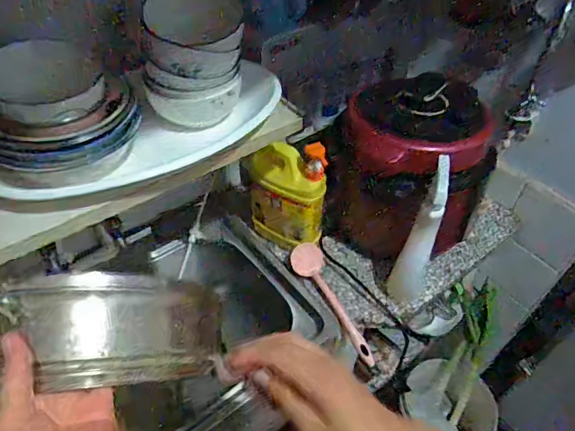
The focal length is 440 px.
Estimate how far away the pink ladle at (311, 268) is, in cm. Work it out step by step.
Edge pixels: (307, 242), (370, 367)
Real size: about 25.3 cm
Apparent size = sqrt((370 - 307)^2 + (367 - 242)^2) = 140 px
Distance from the camera = focal length * real size / apparent size = 440 * 25.3 / 140 = 79.5 cm
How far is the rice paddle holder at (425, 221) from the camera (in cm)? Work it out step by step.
Edge pixels: (450, 158), (390, 298)
Real size: about 24.8 cm
Apparent size = sqrt((450 - 390)^2 + (298 - 158)^2) = 152 px
Distance from the camera = focal length * real size / apparent size = 440 * 24.8 / 152 = 71.8 cm
